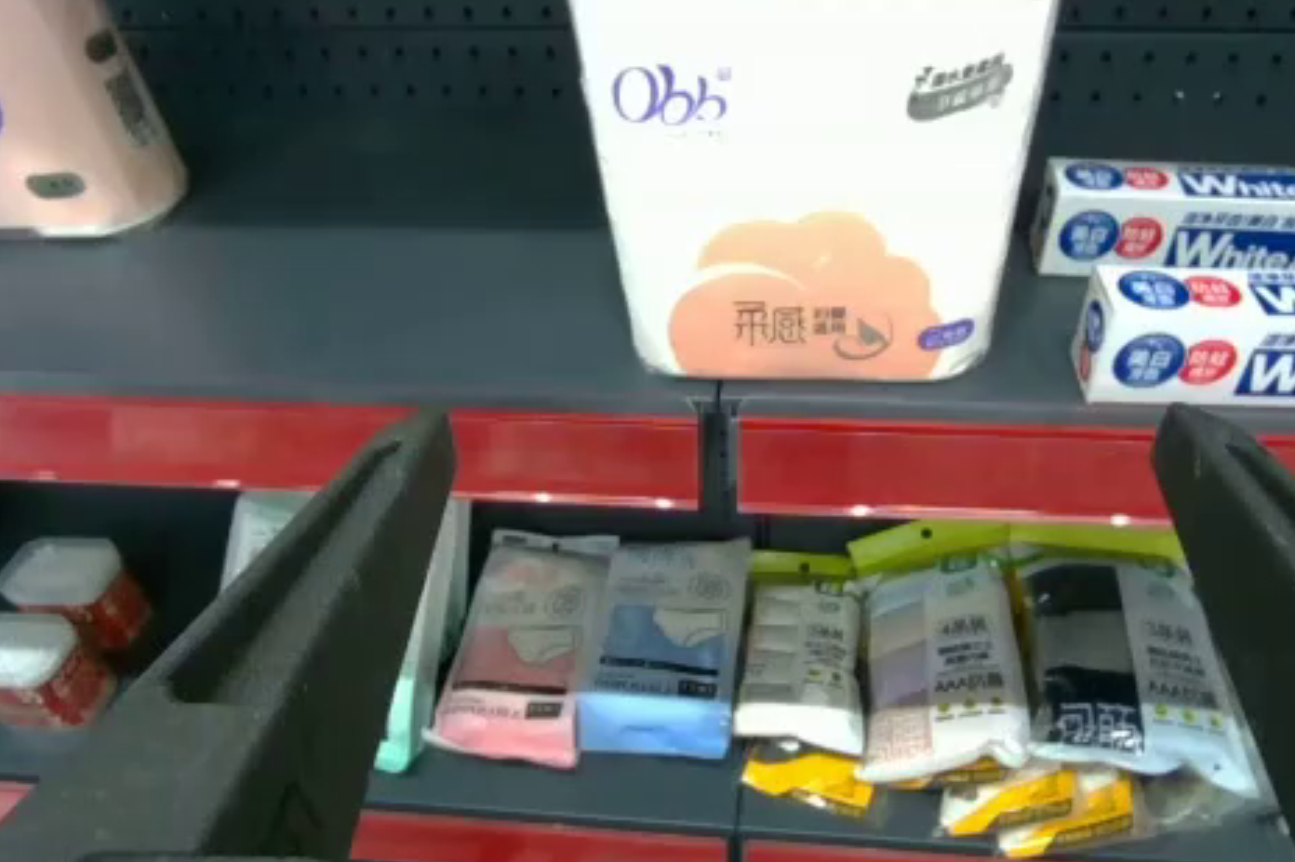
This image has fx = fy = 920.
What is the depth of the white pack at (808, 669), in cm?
73.4
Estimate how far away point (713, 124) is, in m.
0.316
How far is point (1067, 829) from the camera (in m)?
0.627
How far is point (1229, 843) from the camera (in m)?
0.628
